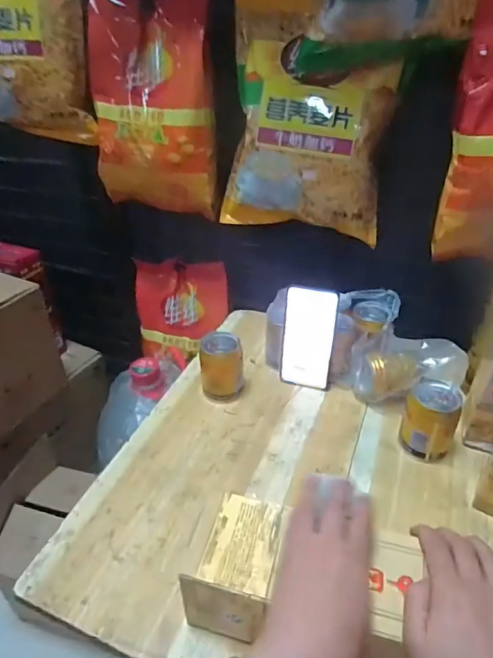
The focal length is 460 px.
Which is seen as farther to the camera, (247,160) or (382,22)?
(247,160)

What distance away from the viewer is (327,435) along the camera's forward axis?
649mm

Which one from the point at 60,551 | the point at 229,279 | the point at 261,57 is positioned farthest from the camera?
the point at 229,279

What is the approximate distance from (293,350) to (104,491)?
1.068 feet

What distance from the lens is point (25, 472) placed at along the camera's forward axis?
931 millimetres

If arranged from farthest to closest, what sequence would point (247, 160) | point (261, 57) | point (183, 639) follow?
point (247, 160)
point (261, 57)
point (183, 639)

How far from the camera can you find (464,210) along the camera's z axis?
667 mm

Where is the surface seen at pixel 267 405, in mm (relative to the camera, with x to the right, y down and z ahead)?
(31, 114, 692)

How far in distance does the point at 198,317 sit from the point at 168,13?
55.5cm

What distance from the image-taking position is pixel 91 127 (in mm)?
848

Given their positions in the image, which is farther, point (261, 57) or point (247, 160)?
point (247, 160)

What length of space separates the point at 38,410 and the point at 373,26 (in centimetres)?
94.0

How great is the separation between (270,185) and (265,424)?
38.1 cm

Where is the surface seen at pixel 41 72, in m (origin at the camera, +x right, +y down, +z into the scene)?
(-0.347, -0.433, 0.770)

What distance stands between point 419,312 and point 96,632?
68.1 centimetres

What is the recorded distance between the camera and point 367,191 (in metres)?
0.736

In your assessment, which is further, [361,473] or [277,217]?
[277,217]

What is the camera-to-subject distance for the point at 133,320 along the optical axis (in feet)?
3.651

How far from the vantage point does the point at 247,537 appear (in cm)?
43.5

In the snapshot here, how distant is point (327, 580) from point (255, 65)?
0.680 metres

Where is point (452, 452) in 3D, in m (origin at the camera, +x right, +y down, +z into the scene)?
(0.272, 0.163, 0.616)

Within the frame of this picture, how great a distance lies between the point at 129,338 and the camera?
112.1 cm

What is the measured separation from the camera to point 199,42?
713 mm
